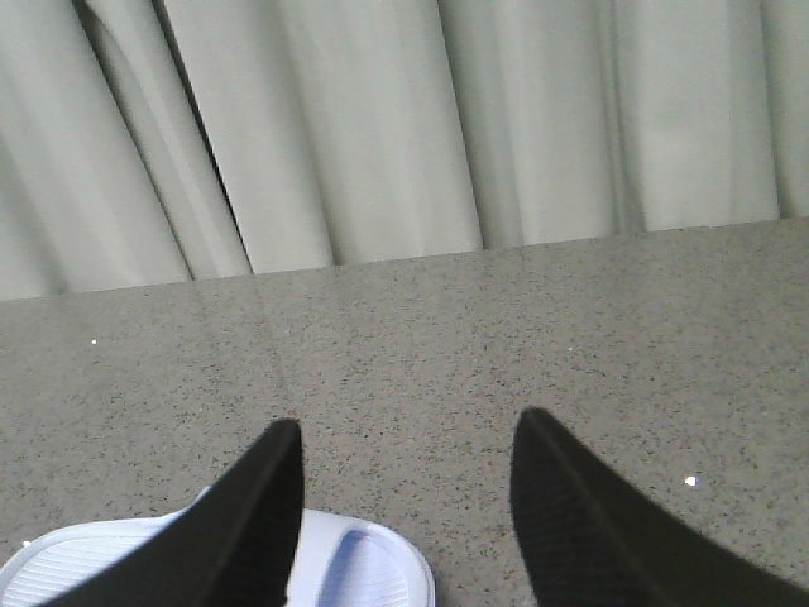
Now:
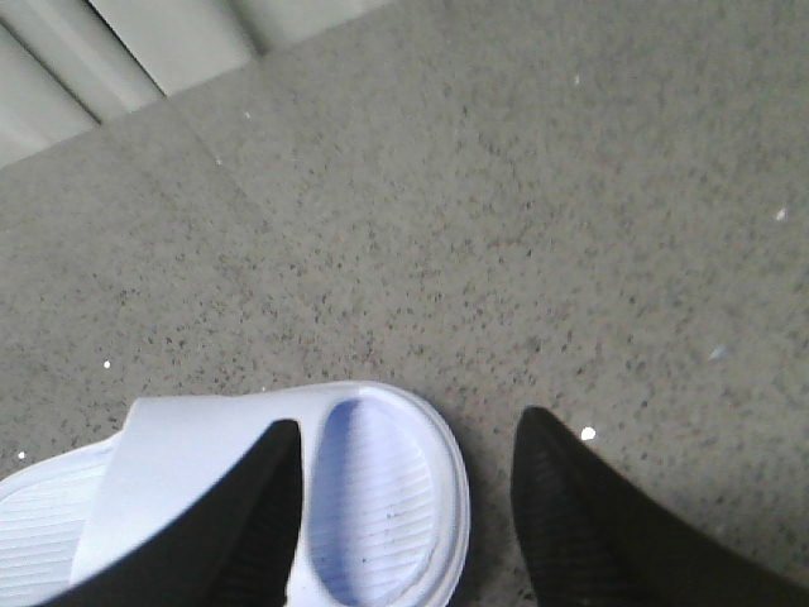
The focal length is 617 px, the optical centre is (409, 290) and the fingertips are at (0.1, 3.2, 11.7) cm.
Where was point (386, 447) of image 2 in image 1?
[378, 573]
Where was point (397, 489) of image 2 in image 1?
[380, 605]
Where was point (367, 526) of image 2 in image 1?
out of view
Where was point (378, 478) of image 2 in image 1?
[367, 595]
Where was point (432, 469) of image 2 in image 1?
[411, 592]
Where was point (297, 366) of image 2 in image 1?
[316, 503]
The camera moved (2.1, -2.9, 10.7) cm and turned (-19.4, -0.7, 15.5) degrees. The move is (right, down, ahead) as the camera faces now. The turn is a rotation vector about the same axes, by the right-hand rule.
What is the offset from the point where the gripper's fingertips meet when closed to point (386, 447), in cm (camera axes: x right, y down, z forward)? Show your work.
Match in image 1: (378, 573)
Lens distortion: small
Without the rotation = (378, 573) rotated by (19.4, 0.7, -15.5) degrees = (431, 346)
Parallax in y = 346 - 447 = -101 px
Pixels from centre = 346 - 290 = 56 px
Depth = (focal length * move down - pixels from centre * move ahead) / parallax = (617 * (-2.9) - 56 * 10.7) / (-101) = (-1789.3 - 599.2) / (-101) = -2388.5 / (-101) = 23.6 cm
Right of the camera = (x - centre x) * depth / focal length = (386 - 409) * 23.6 / 617 = -0.9 cm
Down from the camera = (y - centre y) * depth / focal length = (447 - 290) * 23.6 / 617 = 6.0 cm
Offset = (right, down, depth) - fingertips = (-0.9, 6.0, 23.6) - (0.1, 3.2, 11.7) = (-1.0, 2.8, 11.9) cm
Between the fingers? no
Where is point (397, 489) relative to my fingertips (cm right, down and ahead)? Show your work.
Match in image 1: (380, 605)
Lens distortion: small
Without the rotation = (380, 605) rotated by (19.4, 0.7, -15.5) degrees = (440, 371)
Parallax in y = 371 - 489 = -118 px
Pixels from centre = 371 - 290 = 81 px
Depth = (focal length * move down - pixels from centre * move ahead) / parallax = (617 * (-2.9) - 81 * 10.7) / (-118) = (-1789.3 - 866.7) / (-118) = -2656 / (-118) = 22.5 cm
Right of the camera = (x - centre x) * depth / focal length = (397 - 409) * 22.5 / 617 = -0.4 cm
Down from the camera = (y - centre y) * depth / focal length = (489 - 290) * 22.5 / 617 = 7.3 cm
Offset = (right, down, depth) - fingertips = (-0.4, 7.3, 22.5) - (0.1, 3.2, 11.7) = (-0.5, 4.1, 10.8) cm
Between the fingers? no
